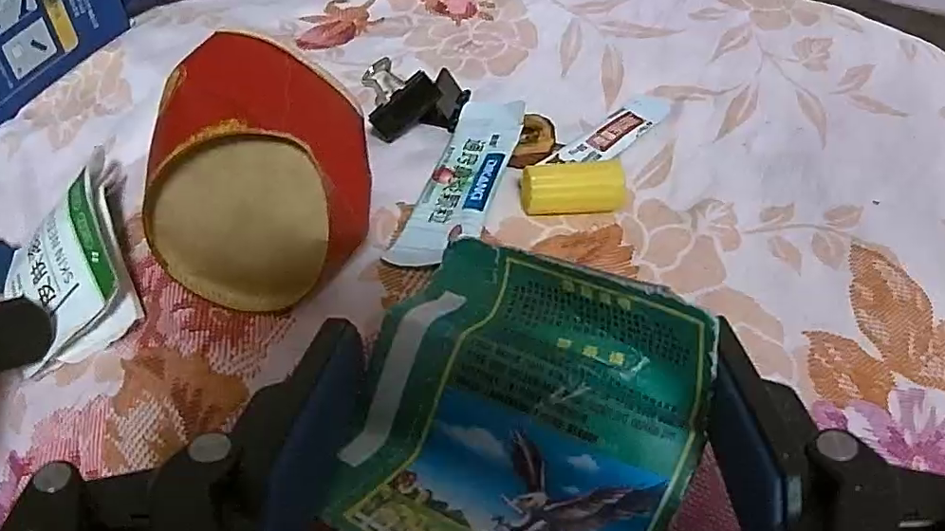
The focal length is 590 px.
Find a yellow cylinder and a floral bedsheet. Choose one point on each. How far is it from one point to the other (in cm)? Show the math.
Yellow cylinder: at (552, 186), depth ≈ 17.1 cm
Floral bedsheet: at (821, 191), depth ≈ 18.1 cm
Gap across the image ≈ 9.4 cm
Depth gap = 18.1 - 17.1 = 1.0 cm
Distance = sqrt(gap across the image^2 + depth gap^2) = sqrt(9.4^2 + 1.0^2) = 9.5 cm
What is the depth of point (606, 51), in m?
0.244
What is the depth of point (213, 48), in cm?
15.3
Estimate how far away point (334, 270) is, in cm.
14.4
